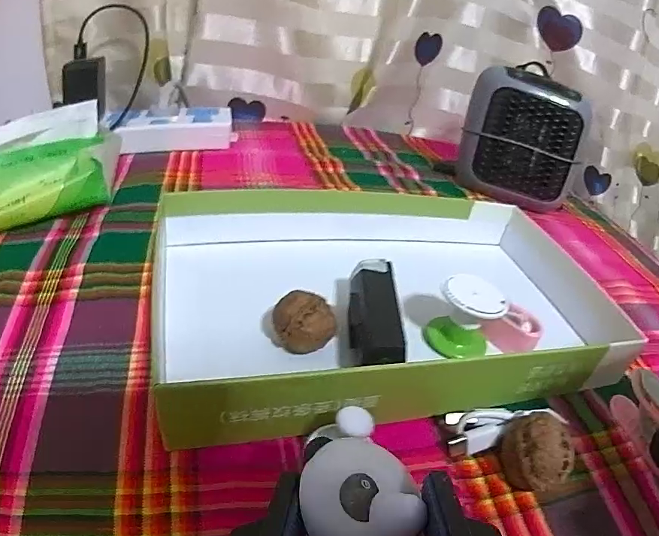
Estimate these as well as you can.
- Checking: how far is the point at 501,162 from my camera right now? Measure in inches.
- 16.2 in.
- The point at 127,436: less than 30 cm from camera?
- Yes.
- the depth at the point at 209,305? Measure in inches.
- 8.9 in.
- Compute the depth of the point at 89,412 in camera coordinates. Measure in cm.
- 16.2 cm.
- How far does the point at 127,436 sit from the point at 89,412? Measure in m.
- 0.022 m.
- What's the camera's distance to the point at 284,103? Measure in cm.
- 53.4 cm.
